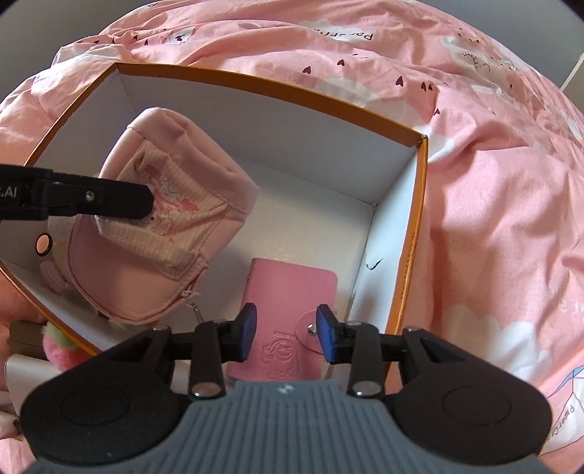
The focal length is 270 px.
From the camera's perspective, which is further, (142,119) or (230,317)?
(230,317)

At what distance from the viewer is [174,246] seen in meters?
0.14

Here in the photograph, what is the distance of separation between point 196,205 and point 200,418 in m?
0.12

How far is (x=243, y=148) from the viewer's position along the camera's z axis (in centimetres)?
26.3

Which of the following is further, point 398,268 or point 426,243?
point 426,243

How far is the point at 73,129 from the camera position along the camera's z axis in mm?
174

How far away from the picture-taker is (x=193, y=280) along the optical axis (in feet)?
0.50

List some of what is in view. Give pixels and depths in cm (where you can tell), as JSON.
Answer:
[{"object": "pink-green fluffy ball", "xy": [58, 344]}, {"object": "pink card holder", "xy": [288, 291]}, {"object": "box", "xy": [408, 255], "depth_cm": 14.8}, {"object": "pink bedspread", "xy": [492, 218], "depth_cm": 21.0}]

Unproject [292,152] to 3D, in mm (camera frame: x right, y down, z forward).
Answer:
(5, -87, 244)

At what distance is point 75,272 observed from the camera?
0.12 meters

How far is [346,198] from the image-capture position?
274 millimetres

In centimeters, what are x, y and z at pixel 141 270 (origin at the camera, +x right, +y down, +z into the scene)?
(-8.2, 1.4, 13.9)

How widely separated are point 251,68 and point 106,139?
192mm

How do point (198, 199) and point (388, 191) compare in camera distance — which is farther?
point (388, 191)

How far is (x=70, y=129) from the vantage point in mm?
171

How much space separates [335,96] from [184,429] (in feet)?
1.07

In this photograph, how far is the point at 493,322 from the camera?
17.3 cm

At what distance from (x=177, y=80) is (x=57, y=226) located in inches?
6.34
